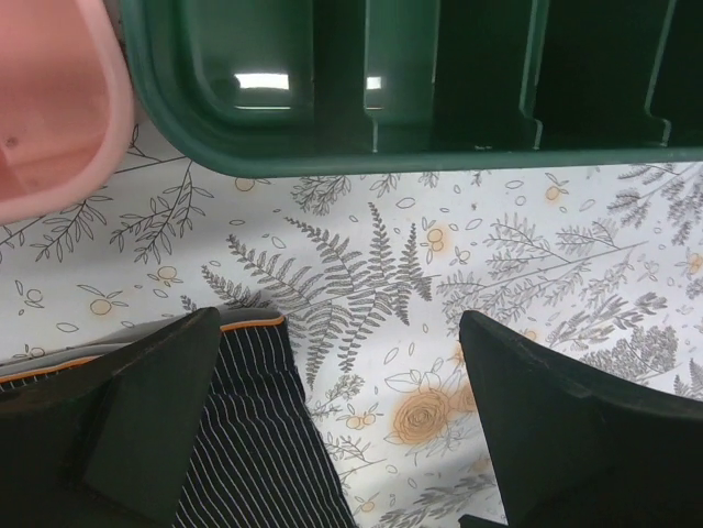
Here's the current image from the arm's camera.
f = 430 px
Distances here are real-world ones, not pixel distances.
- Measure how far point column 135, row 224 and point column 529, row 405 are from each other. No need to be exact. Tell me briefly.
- I'd say 17 cm.
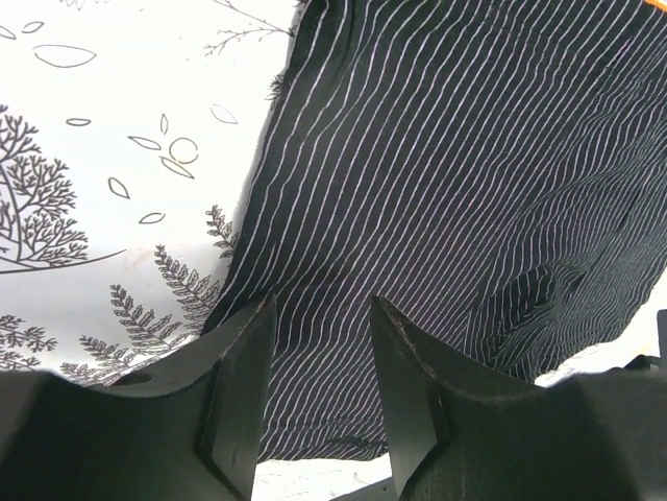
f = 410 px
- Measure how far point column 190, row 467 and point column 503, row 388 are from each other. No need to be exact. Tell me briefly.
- I'd say 5 cm.
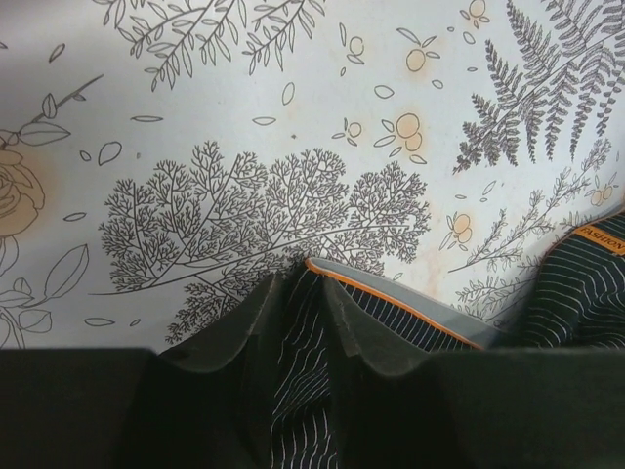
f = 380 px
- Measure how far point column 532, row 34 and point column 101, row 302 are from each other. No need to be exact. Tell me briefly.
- I'd say 20 cm.
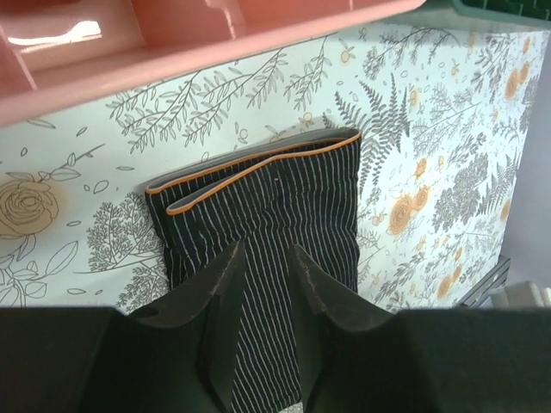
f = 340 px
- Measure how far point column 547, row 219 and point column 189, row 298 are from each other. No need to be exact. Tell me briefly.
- I'd say 75 cm.
